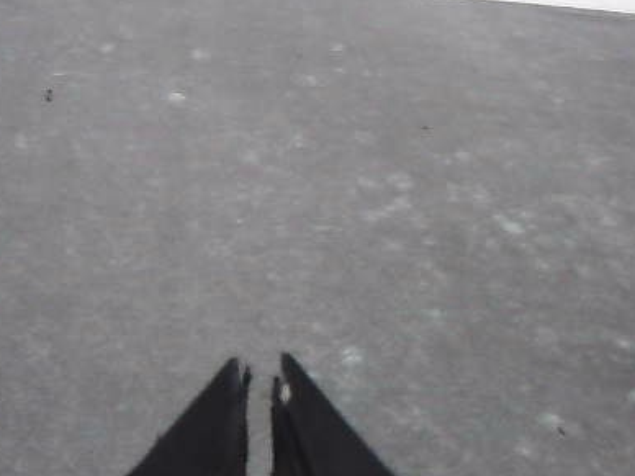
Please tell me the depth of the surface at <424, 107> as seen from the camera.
The camera is 51.7 centimeters from the surface at <424, 107>.
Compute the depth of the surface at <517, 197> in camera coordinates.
It's 43.5 centimeters away.
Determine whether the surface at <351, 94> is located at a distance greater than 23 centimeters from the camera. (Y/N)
Y.
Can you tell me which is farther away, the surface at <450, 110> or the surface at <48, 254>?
Looks like the surface at <450, 110>.
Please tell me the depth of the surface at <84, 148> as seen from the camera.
Somewhere near 39.7 centimeters.
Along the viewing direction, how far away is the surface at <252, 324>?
I'd estimate 30.7 centimeters.
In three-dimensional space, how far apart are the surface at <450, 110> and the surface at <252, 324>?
Approximately 27.3 centimeters.
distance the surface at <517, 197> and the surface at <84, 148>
It's about 24.6 centimeters.
